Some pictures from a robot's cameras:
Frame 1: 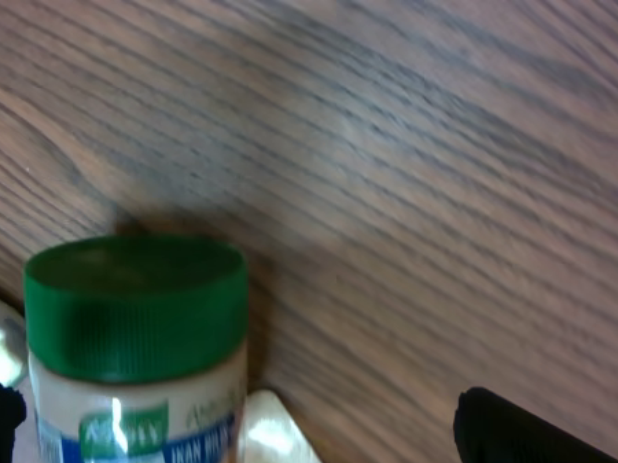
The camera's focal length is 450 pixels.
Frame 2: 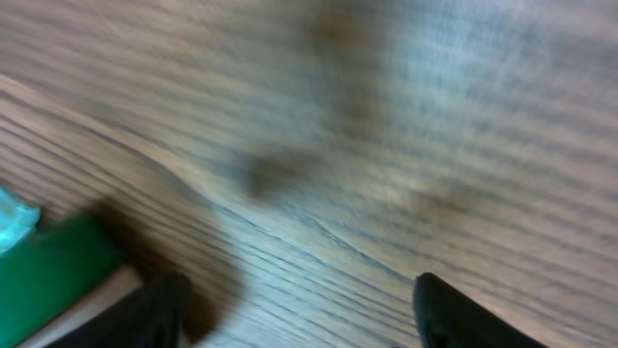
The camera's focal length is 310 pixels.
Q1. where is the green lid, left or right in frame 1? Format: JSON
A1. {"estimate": "left"}

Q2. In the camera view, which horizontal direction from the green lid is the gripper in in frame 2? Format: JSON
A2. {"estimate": "right"}

